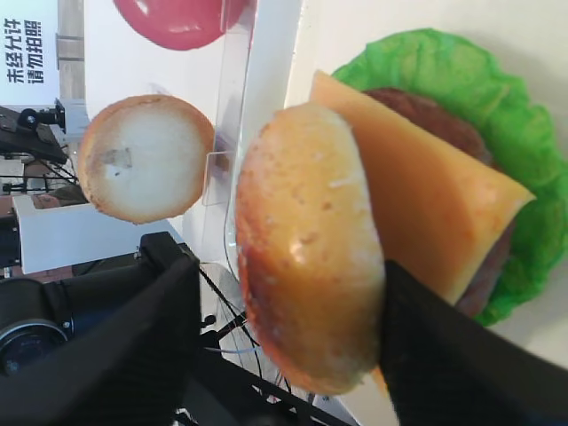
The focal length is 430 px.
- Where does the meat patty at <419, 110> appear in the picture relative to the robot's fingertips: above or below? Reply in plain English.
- In the picture, the meat patty at <419, 110> is above the robot's fingertips.
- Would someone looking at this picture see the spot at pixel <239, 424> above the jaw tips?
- No.
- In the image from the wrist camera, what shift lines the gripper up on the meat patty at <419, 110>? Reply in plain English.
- Roughly 0.044 m to the right and 0.043 m up.
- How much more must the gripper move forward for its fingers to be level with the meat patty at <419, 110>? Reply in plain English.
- 0.037 m.
